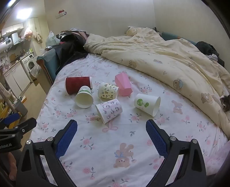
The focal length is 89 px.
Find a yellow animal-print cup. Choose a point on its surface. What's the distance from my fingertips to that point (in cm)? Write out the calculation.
Where the fingertips would meet: pixel (112, 120), depth ≈ 12.9 cm
Yellow animal-print cup: pixel (108, 90), depth ≈ 33.1 cm
Ahead = object depth − fingertip depth = 33.1 − 12.9 = 20.2 cm
Right of the fingertips ≈ -1.4 cm
Down from the fingertips ≈ -5.5 cm
Total distance = √(ahead² + right² + down²) = √(20.2² + (-1.4)² + (-5.5)²) = 21.0 cm
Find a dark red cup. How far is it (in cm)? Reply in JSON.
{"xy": [78, 85], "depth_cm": 38.1}
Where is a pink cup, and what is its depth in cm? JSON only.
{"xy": [123, 84], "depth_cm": 35.8}
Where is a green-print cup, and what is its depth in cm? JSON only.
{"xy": [84, 97], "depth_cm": 31.7}
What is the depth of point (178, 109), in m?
0.27
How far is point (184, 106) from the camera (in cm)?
26.4
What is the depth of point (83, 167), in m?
0.18
